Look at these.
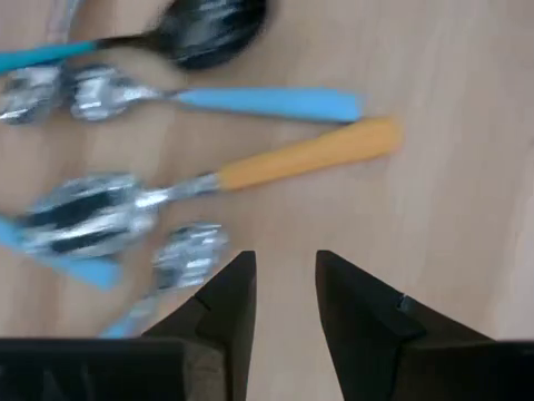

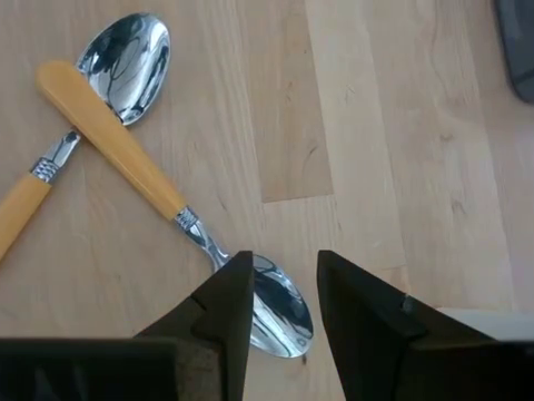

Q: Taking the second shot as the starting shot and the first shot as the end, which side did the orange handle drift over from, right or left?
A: Left
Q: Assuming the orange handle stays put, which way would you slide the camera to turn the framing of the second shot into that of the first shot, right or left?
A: Left
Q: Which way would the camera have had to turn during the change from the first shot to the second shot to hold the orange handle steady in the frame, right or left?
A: Left
